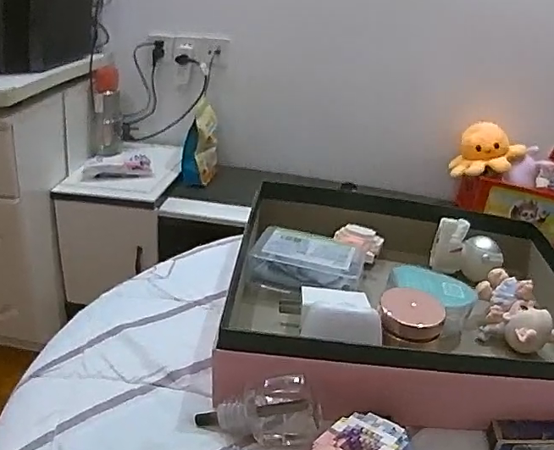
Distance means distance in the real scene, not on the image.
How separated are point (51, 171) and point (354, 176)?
85.5cm

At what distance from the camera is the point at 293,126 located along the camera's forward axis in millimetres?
1510

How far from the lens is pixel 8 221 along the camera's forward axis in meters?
1.14

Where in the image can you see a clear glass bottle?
(274, 409)

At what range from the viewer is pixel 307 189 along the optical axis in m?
0.48

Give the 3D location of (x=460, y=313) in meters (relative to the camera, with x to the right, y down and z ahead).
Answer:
(0.135, 0.064, 0.366)

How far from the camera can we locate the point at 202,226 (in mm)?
1264

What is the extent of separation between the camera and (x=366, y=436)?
0.25 m

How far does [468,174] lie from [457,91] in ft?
0.90

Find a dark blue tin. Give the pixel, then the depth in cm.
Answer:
(541,435), 27.8 cm

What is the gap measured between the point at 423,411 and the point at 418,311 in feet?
0.21

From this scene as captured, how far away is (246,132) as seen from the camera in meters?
1.53

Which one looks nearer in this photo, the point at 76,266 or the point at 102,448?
the point at 102,448

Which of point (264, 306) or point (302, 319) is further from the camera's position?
point (264, 306)

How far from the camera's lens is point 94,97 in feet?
4.59

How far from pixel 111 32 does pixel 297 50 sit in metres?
0.56

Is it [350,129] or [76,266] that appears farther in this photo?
[350,129]

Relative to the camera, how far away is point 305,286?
1.300ft

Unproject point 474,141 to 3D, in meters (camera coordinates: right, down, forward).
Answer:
(0.514, -0.232, 1.302)
